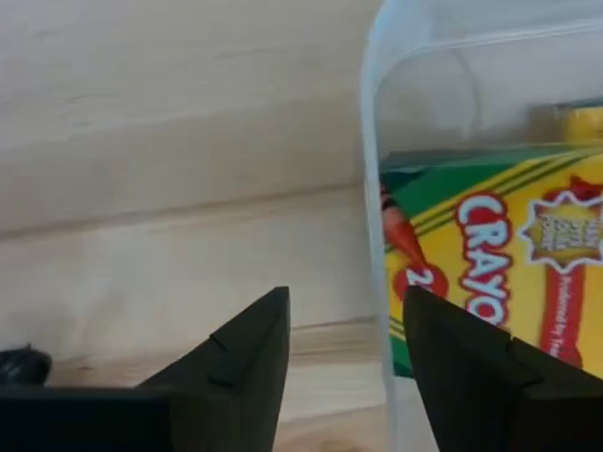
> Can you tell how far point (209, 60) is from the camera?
139 millimeters
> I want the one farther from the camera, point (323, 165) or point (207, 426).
point (323, 165)
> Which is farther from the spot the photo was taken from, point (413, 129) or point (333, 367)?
point (333, 367)
